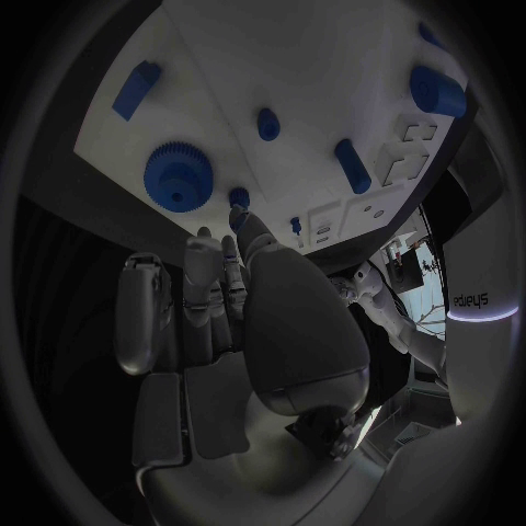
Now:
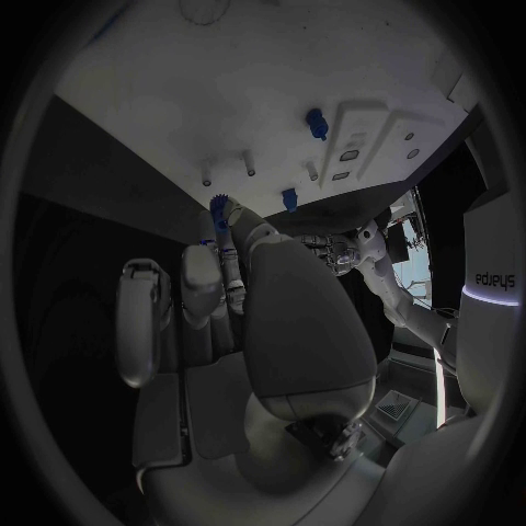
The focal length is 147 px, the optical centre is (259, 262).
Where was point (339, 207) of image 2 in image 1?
[334, 252]
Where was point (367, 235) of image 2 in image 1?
[361, 275]
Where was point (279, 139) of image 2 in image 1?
[277, 231]
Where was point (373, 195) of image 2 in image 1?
[362, 240]
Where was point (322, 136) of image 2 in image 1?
[298, 233]
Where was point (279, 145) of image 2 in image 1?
[277, 233]
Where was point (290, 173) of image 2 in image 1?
[287, 243]
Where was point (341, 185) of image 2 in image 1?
[327, 242]
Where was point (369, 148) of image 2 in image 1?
[338, 222]
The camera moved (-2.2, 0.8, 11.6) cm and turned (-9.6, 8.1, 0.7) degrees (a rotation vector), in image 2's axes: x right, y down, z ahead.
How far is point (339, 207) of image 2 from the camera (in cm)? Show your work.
In image 1: (334, 252)
Lens distortion: too large to triangulate
Depth ≈ 30.6 cm
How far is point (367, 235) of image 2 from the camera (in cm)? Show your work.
In image 1: (361, 275)
Lens distortion: too large to triangulate
Depth ≈ 29.0 cm
